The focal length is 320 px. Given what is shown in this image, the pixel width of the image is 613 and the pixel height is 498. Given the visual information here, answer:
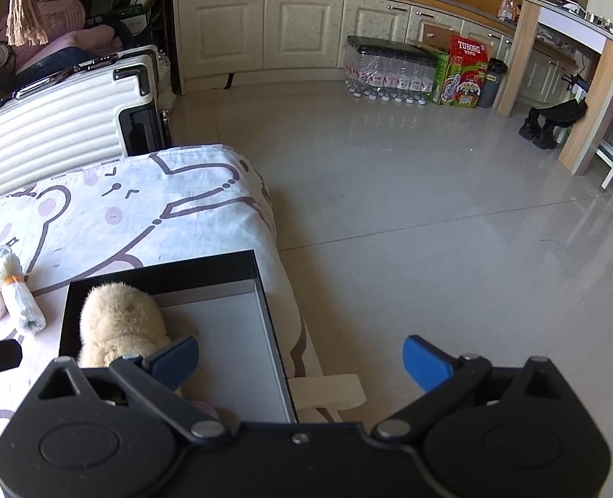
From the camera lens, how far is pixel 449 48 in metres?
1.196

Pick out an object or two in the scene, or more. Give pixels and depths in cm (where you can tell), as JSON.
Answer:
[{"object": "green carton", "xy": [463, 76], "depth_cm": 122.1}, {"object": "paper strip", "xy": [331, 394], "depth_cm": 29.8}, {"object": "black box", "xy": [161, 271], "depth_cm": 28.8}, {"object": "cream plush toy", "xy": [120, 326], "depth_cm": 22.6}, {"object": "orange band", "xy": [10, 279]}]

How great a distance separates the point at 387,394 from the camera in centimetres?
44.6

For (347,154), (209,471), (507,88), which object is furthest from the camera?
(507,88)

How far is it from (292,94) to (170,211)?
0.988 m

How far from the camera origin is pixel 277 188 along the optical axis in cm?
76.3

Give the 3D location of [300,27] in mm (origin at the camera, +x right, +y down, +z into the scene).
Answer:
(-22, -967, 1133)

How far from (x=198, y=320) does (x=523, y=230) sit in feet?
2.829

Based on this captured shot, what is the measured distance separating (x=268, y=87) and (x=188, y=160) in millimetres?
925

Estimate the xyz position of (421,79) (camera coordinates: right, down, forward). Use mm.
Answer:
(503, -750, 1185)

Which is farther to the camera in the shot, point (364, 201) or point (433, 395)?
point (364, 201)

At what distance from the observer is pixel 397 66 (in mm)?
1126

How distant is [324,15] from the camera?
3.645 feet

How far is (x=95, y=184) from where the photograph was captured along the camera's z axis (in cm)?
46.3

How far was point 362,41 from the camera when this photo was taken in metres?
1.119

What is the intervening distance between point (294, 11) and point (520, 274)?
1.285 m

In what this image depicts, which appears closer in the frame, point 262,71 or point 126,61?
point 126,61

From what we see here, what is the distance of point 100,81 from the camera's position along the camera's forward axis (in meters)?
0.400
